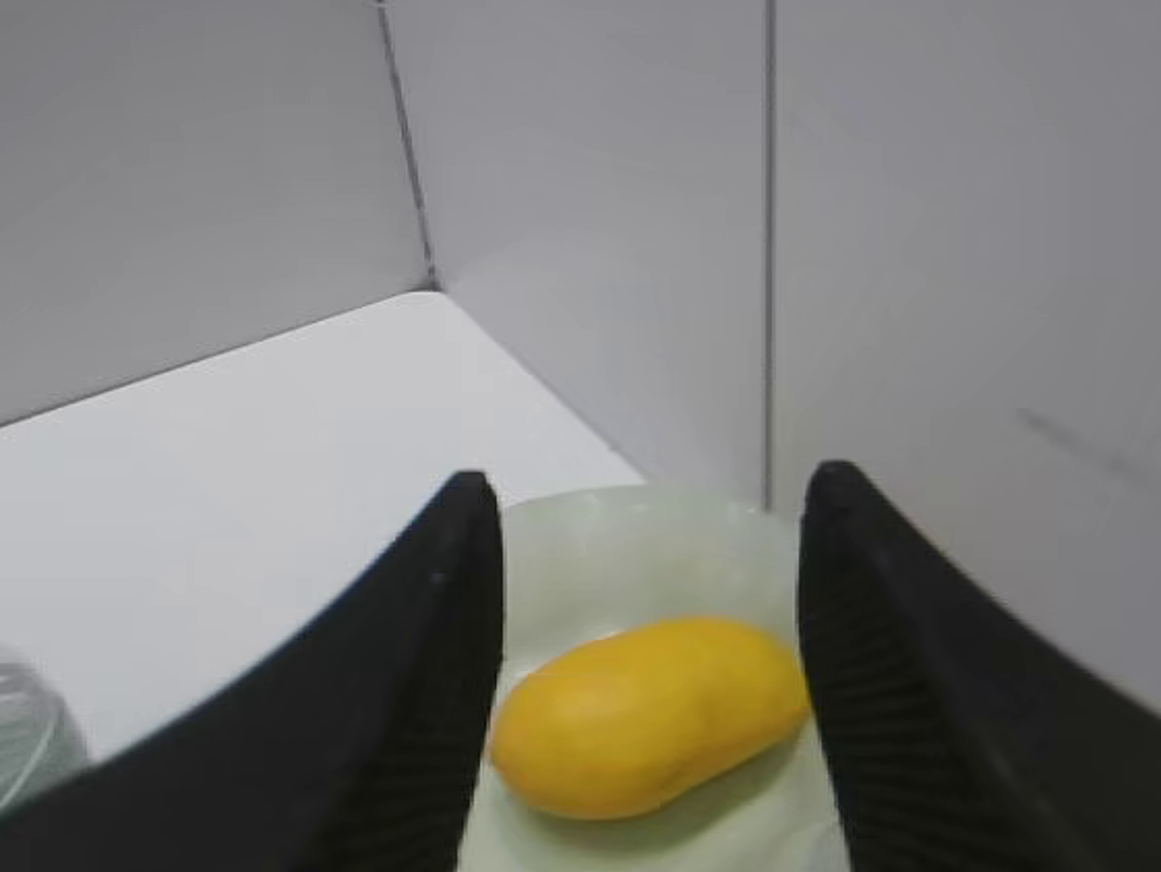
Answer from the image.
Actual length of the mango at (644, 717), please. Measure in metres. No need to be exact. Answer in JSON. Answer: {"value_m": 0.11}
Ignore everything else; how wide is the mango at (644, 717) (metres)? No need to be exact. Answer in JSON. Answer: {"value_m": 0.06}
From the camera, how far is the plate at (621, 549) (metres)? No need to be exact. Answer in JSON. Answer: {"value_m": 0.47}
